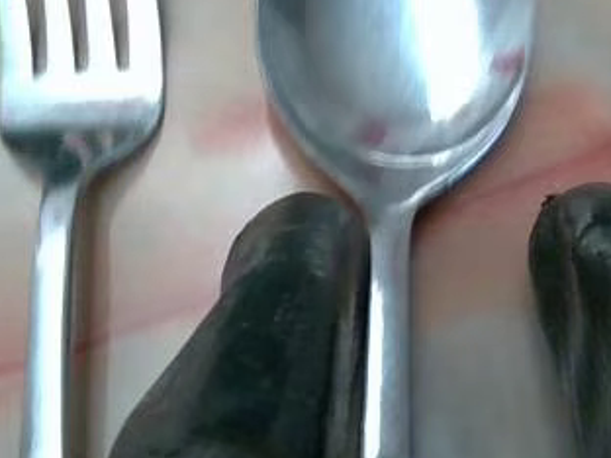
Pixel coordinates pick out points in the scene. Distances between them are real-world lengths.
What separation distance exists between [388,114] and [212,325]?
0.05 m

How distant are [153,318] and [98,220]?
18mm

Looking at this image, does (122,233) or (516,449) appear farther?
(122,233)

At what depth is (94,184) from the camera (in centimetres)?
11.8

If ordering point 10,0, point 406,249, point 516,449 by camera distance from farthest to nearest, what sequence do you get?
1. point 10,0
2. point 406,249
3. point 516,449

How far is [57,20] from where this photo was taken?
0.435ft

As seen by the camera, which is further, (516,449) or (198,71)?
(198,71)

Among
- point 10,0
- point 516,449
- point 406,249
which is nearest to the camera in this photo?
point 516,449

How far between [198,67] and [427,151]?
37 millimetres

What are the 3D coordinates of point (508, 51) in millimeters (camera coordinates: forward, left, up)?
(125, -32, 28)

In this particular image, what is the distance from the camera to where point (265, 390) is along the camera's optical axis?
0.06 metres

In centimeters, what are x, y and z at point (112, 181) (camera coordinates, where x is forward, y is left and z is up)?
(11.8, 2.7, 0.6)

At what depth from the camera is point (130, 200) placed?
0.12 m

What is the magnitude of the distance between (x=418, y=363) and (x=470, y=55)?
5.2 centimetres

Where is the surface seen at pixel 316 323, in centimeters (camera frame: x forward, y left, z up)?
(7.3, -0.1, -0.9)

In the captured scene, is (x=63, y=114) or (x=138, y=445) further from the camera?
(x=63, y=114)

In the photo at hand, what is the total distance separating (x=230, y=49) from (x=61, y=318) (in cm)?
4.8

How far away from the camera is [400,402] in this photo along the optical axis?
96 millimetres

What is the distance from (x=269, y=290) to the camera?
0.08 meters

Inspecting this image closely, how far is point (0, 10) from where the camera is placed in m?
0.14

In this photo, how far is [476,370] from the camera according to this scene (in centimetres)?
9.5

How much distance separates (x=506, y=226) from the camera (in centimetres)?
11.5
